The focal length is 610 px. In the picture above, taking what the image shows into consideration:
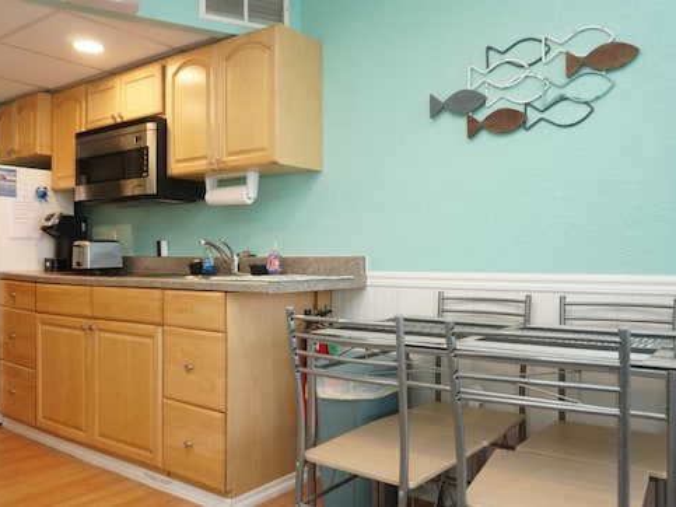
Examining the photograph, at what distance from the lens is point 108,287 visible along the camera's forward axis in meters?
2.81

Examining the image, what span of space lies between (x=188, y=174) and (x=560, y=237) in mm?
1860

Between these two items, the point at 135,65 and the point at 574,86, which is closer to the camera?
the point at 574,86

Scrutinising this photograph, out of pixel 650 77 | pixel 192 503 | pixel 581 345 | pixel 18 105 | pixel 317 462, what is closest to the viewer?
pixel 581 345

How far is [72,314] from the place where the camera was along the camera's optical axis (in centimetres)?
301

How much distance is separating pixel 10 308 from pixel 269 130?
1.95m

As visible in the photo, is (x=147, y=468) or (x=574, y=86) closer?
(x=574, y=86)

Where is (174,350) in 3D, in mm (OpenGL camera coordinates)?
(-681, -404, -2529)

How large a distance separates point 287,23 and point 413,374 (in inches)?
69.7

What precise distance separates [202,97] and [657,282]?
7.12 ft

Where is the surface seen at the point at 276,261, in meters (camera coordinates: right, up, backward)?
(-0.30, -0.04, -2.99)

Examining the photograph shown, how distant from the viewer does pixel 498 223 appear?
2408 millimetres

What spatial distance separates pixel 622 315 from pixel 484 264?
536 millimetres

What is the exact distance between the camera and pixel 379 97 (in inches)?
108

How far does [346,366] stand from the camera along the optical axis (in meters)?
2.22

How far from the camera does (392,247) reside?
2715mm

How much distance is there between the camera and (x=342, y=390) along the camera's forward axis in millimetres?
2176

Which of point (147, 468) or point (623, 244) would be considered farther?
point (147, 468)

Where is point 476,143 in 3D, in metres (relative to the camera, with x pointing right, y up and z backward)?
(0.56, 0.44, -2.47)

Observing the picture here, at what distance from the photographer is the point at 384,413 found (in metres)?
2.25

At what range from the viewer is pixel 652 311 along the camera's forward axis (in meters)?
2.08

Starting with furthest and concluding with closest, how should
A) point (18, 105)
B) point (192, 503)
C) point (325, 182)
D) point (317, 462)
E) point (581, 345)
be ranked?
point (18, 105) > point (325, 182) > point (192, 503) > point (317, 462) > point (581, 345)

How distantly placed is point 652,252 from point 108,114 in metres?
2.90
